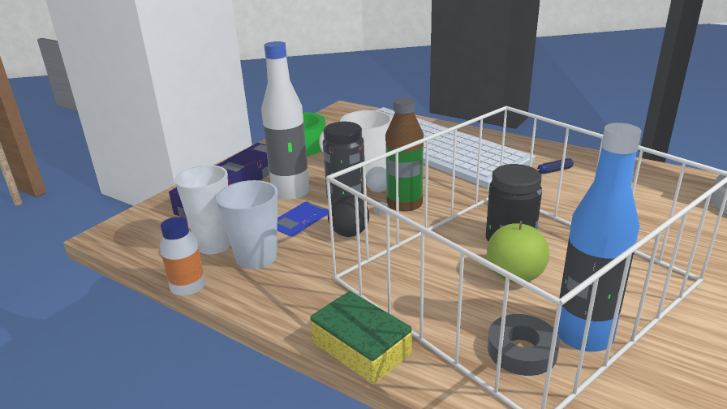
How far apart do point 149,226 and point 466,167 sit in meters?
0.493

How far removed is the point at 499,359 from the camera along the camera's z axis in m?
0.531

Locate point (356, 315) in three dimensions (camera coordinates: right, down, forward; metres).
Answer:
(-0.007, 0.114, 0.608)

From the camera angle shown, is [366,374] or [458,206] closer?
[366,374]

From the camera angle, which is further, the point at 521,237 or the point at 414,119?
the point at 414,119

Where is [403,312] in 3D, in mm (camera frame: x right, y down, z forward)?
(45, 122, 666)

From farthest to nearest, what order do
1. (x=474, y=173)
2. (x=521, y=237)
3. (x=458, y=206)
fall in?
(x=474, y=173)
(x=458, y=206)
(x=521, y=237)

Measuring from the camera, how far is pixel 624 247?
0.541 m

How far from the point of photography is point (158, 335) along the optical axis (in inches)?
62.53

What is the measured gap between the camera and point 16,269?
74.45 inches

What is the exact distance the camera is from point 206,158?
2.100 m

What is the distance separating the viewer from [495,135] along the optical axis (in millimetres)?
1100

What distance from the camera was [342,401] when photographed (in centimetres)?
136.6

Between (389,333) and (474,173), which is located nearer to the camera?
(389,333)

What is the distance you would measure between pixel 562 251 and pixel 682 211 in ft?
0.691

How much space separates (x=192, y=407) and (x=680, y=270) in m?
1.091

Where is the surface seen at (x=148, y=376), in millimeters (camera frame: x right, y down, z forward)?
(-531, 425, 1459)

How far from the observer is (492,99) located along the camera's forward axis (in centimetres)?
274.9

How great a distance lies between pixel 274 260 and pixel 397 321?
231mm

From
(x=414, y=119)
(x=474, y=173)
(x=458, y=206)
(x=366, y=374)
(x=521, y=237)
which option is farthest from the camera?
(x=474, y=173)

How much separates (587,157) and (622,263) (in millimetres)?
489

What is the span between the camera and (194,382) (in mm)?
1434

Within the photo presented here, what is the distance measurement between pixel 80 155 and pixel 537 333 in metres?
2.555
